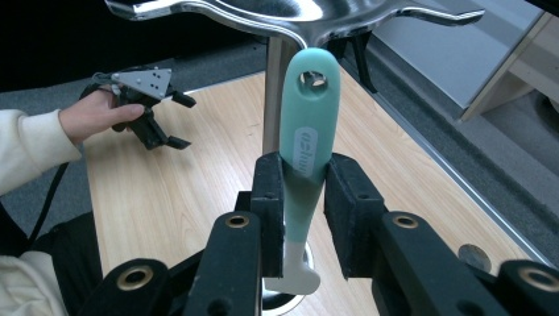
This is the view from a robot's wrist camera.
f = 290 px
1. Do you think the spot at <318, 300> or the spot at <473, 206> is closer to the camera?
That would be the spot at <318, 300>.
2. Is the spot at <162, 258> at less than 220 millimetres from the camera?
no
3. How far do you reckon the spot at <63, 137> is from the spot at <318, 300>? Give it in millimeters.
My estimate is 438 millimetres.
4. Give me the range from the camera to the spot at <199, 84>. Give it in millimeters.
The camera is 1536 millimetres from the spot at <199, 84>.
